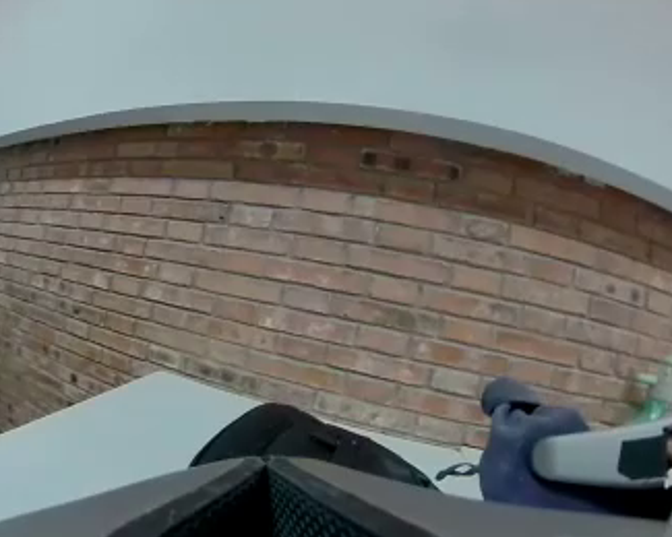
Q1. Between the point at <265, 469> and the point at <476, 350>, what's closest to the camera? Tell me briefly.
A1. It's the point at <265, 469>.

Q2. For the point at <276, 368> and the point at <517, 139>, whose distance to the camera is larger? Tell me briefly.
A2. The point at <276, 368> is further away.

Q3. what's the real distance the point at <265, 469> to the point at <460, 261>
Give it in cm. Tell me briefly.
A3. Just about 70.3 centimetres.

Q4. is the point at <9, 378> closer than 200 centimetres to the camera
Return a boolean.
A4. true

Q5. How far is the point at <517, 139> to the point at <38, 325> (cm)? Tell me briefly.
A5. Close to 151.1 centimetres.

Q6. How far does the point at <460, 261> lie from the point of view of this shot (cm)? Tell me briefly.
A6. It's about 71.8 centimetres away.

